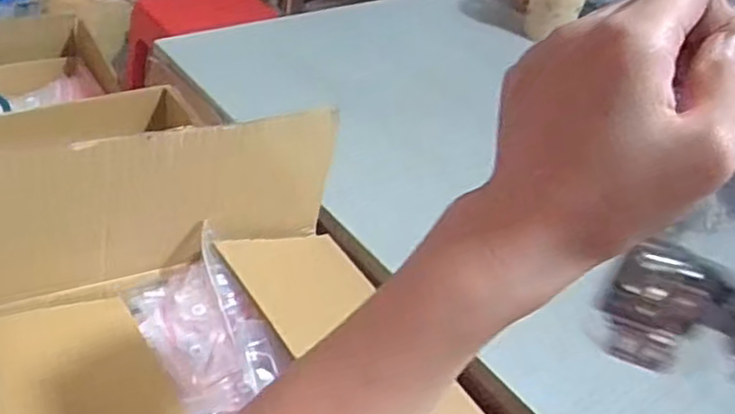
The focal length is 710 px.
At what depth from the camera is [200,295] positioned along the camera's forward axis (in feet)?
1.744

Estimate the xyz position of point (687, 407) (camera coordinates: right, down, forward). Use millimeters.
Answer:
(220, 138, 512)

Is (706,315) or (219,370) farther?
(219,370)

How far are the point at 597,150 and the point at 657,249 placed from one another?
0.115m

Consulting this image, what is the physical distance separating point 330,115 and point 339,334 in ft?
0.972

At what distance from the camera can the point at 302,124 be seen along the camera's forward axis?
0.544 meters

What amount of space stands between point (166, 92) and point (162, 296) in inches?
11.44

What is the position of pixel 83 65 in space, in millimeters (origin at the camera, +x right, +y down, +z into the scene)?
(-426, -211, 1030)

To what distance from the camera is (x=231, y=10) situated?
1619mm

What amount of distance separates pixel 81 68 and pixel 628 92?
3.136 ft

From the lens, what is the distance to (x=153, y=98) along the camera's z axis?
73.9 cm

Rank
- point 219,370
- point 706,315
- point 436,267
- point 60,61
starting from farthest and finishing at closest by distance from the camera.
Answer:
point 60,61 → point 219,370 → point 706,315 → point 436,267

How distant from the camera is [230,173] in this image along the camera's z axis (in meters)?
0.531

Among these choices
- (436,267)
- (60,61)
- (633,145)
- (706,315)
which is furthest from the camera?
(60,61)

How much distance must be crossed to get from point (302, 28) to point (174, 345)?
53.7cm

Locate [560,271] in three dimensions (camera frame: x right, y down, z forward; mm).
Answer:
(71, 24, 269)

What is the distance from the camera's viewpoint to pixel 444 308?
26.6 cm

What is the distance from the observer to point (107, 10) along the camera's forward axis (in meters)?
2.179

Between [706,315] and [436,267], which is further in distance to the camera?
[706,315]

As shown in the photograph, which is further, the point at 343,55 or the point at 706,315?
the point at 343,55

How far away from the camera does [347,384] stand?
0.284 m

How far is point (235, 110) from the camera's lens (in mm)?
825

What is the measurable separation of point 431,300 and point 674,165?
9.6cm
